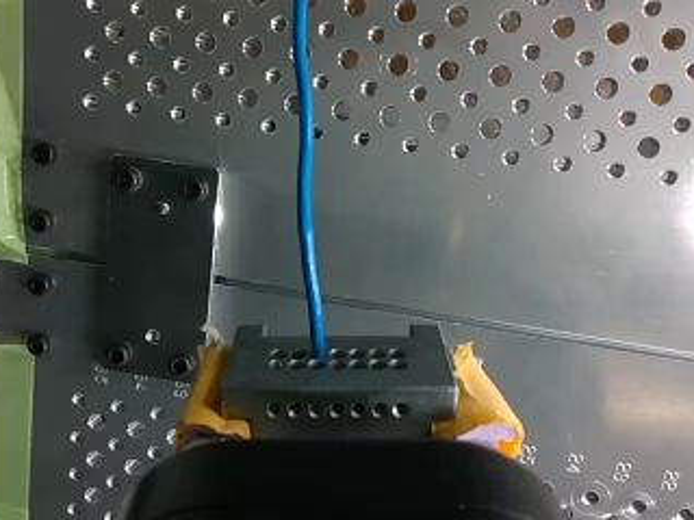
**What's the distance to the spot at pixel x=606, y=70 from the camera position? In millimetres, please.**
254

**For this photo, is the spot at pixel x=76, y=408 or the spot at pixel x=432, y=141 closer to the camera?**
spot at pixel x=432, y=141

**From this vantage point, how far off is the spot at pixel x=551, y=469? In millimetres, please.**
287

**What's the range from the camera to the spot at pixel x=532, y=280? In millimetres, please.**
273

**Length of the straight line joining the spot at pixel x=606, y=70 and the spot at pixel x=682, y=196? In millimetres, please.**
57

**Check: the spot at pixel x=608, y=466 nearer than 140 millimetres to camera? Yes or no?**
no

**camera to the spot at pixel x=682, y=196 distance pls
In millimetres, please.**
259

